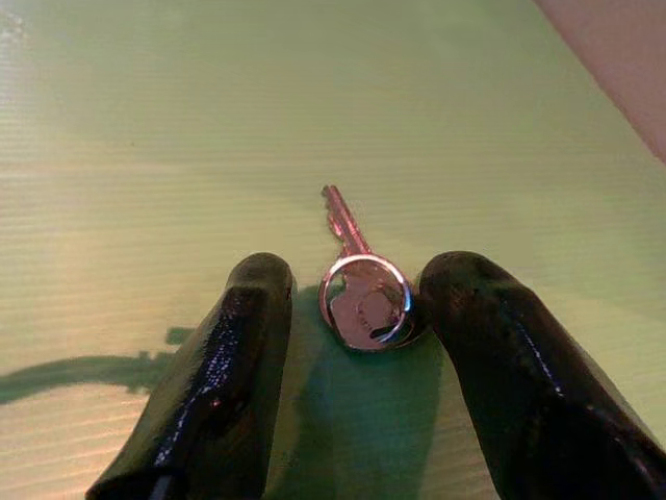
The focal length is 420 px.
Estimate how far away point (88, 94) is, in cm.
13.9
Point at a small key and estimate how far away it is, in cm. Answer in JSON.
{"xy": [370, 315], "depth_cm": 10.6}
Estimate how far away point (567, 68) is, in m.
0.21
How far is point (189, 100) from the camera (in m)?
0.14
